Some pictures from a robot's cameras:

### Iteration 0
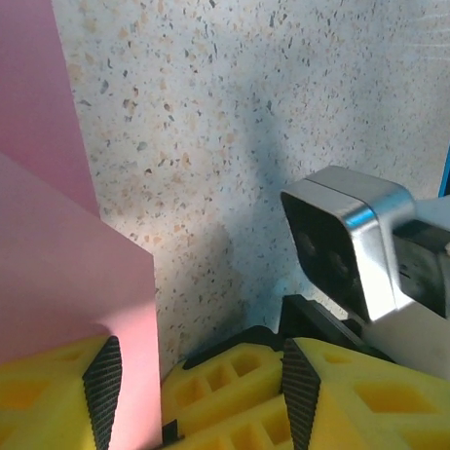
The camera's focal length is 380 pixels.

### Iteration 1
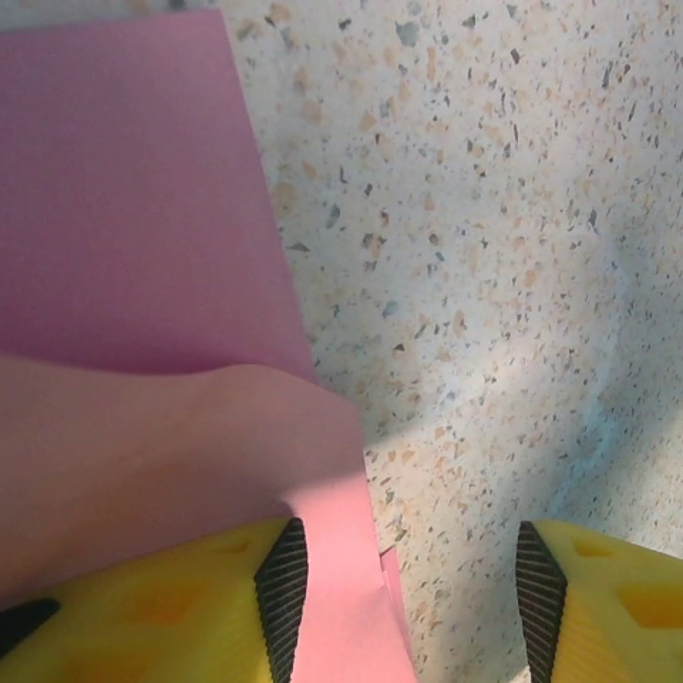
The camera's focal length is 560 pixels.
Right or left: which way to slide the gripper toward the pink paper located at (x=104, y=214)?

left

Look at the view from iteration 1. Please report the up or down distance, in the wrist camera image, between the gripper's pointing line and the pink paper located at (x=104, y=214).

57 millimeters up

